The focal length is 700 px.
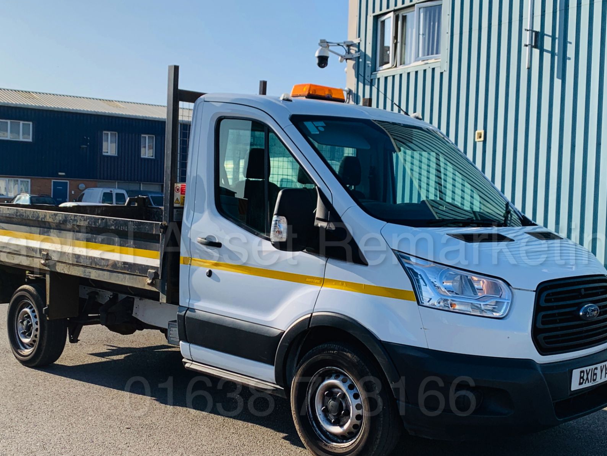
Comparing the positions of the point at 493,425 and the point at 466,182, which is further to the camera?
the point at 466,182

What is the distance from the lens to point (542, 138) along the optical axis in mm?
10117

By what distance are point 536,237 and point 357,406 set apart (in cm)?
165

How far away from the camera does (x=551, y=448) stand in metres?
4.87

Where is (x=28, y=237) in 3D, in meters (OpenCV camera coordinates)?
(-2.76, 0.10, 6.98)

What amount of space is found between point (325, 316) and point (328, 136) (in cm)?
133

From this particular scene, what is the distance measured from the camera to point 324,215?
442cm

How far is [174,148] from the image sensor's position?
548cm

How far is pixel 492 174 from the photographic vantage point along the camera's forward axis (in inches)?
428

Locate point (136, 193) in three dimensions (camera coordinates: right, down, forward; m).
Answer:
(-8.99, -1.87, 37.60)

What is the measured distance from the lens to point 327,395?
177 inches

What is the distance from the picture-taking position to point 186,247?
5314 mm

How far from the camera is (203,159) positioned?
529 centimetres

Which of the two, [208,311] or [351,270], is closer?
[351,270]

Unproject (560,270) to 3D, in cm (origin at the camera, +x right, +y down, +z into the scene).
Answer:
(152, 25, 414)

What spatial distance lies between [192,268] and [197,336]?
20.1 inches

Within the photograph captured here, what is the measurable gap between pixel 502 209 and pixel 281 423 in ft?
7.76

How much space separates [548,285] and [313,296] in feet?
4.67

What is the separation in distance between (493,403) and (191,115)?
3152mm

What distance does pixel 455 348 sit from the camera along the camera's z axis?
3.92 meters

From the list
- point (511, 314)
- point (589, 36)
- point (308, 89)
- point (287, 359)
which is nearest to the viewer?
point (511, 314)

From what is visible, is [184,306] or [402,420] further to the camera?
[184,306]

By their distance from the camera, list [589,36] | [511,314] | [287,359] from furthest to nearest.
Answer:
[589,36] → [287,359] → [511,314]
